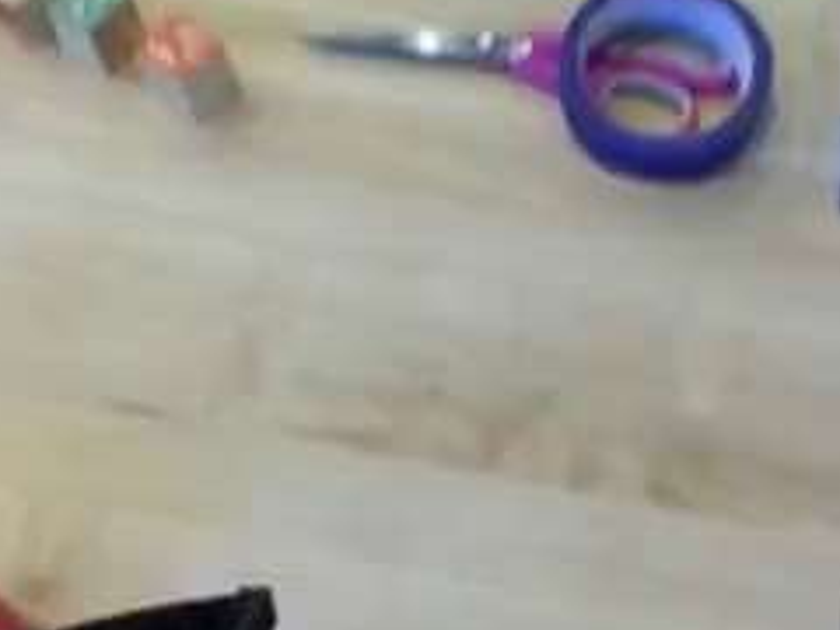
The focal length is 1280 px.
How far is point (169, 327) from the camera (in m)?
0.55
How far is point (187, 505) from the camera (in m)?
0.52
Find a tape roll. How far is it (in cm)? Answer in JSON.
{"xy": [666, 1], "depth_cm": 59.5}
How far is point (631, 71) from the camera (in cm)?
60.1
